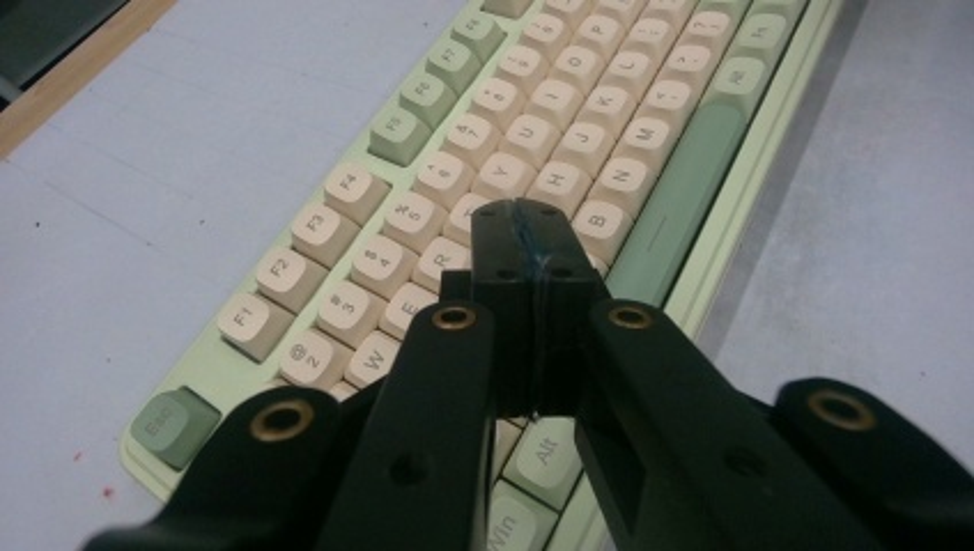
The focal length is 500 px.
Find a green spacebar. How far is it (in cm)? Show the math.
Location: (644, 274)
Opposite edges: (653, 191), (705, 217)
Span in the image = sqrt((705 - 653)**2 + (217 - 191)**2) = 58 px
True span ~ 1.8 cm
Depth = focal length * true span / span in the image = 500 * 1.8 / 58 = 15.5 cm
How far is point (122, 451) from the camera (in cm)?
15.5
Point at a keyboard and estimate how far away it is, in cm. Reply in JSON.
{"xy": [603, 109], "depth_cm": 17.6}
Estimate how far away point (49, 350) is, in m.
0.220
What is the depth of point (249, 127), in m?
0.263
